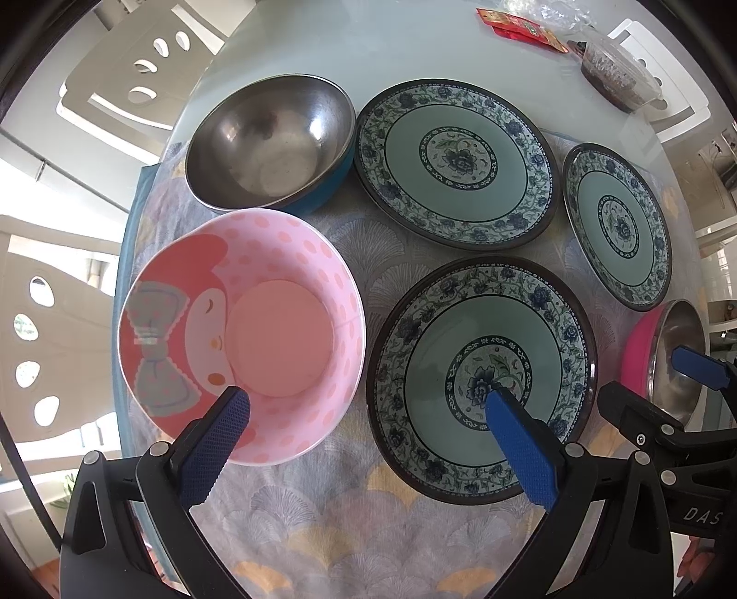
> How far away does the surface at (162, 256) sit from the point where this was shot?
0.133 meters
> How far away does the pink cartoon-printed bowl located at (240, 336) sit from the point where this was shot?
0.186 meters
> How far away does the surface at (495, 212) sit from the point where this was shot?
0.192 meters
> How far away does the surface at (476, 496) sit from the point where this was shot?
0.161 meters
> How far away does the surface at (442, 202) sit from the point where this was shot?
0.195 meters
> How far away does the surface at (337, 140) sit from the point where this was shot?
0.181 meters
